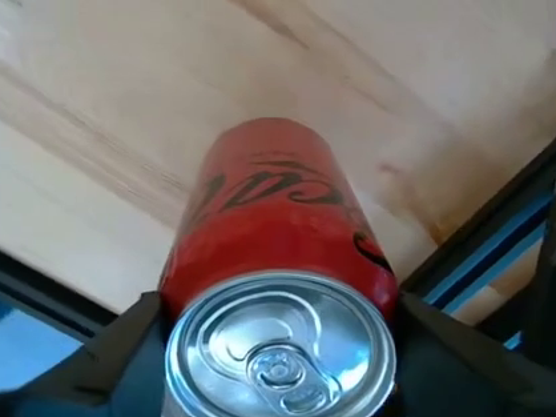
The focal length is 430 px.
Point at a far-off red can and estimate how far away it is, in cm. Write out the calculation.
Position in the image: (279, 281)
Opposite edges: (161, 283), (395, 283)
Size in pixels = 395 - 161 = 234 px
Actual size ≈ 5.2 cm
Distance from the camera = focal length * actual size / size in pixels = 430 * 5.2 / 234 = 9.6 cm
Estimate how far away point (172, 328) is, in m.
0.083
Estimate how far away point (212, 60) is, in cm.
18.2
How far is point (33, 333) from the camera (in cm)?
24.8
